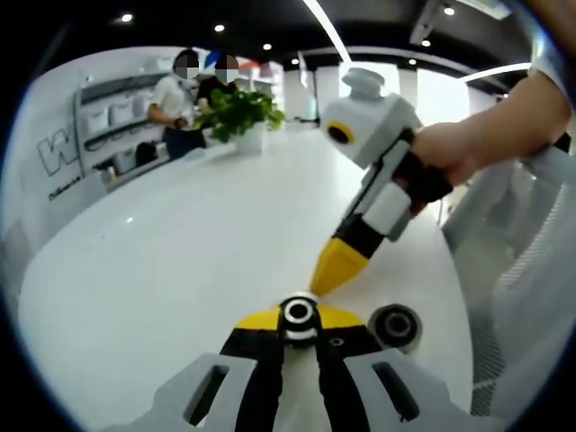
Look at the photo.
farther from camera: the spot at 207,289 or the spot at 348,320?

the spot at 207,289

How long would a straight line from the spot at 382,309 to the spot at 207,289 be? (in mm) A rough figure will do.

approx. 156 mm

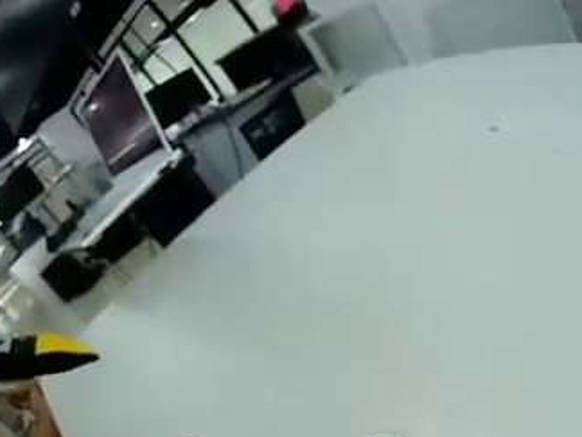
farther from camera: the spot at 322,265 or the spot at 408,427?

the spot at 322,265

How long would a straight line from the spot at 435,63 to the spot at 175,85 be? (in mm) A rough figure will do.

approx. 2239 mm

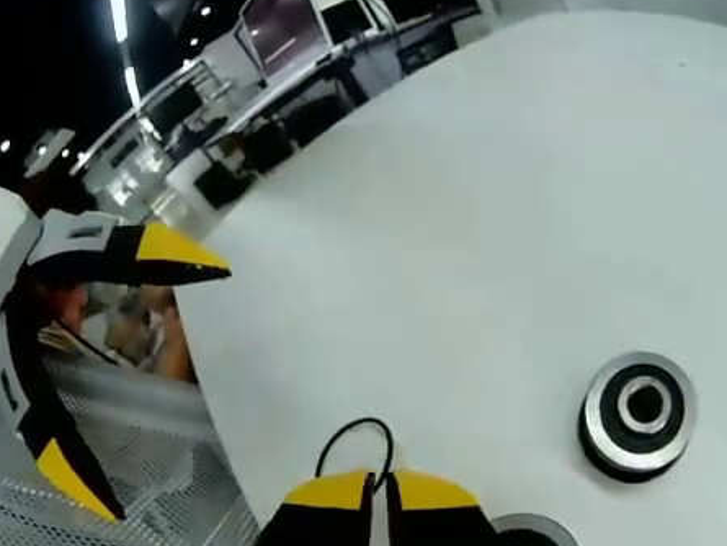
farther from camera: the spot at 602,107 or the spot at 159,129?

the spot at 159,129

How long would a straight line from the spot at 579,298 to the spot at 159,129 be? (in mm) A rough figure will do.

approx. 3826 mm

